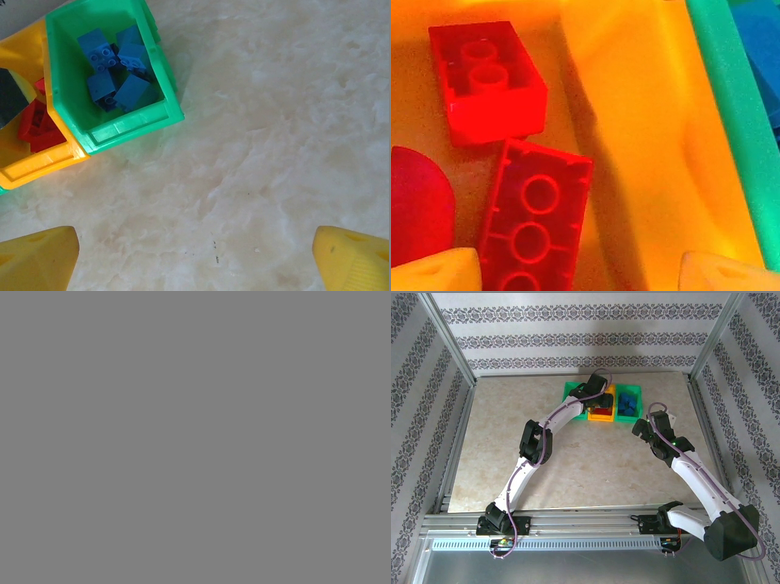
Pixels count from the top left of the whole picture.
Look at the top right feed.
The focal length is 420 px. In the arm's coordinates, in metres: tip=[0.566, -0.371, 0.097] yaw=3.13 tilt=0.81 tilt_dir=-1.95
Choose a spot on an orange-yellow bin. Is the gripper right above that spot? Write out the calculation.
Orange-yellow bin: at (605, 19)
Going straight down, the gripper lands at: (536, 262)
Offset right in the image ≈ 0.015 m
Offset up in the image ≈ 0.075 m
Image right, in the arm's axes = (cos(yaw), sin(yaw)) = (cos(3.13), sin(3.13)) = (-1.000, 0.012)
Image up, in the arm's axes = (-sin(yaw), cos(yaw)) = (-0.012, -1.000)
Move = offset right * image right + offset up * image up = 0.015 * (-1.000, 0.012) + 0.075 * (-0.012, -1.000) = (-0.016, -0.075) m
New position = tip + move = (0.566, -0.371) + (-0.016, -0.075) = (0.550, -0.446) m
Length of the move = sqrt((-0.016)^2 + (-0.075)^2) = 0.077 m
Lined up (within 0.02 m)? 0.077 >= 0.02, so no
